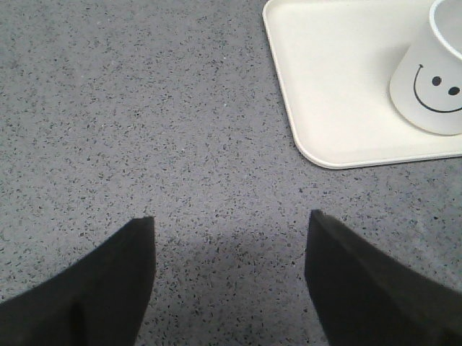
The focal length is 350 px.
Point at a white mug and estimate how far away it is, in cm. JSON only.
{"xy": [426, 83], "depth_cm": 30.1}
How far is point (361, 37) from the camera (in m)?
0.384
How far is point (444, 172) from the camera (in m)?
0.314
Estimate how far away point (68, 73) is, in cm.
34.0
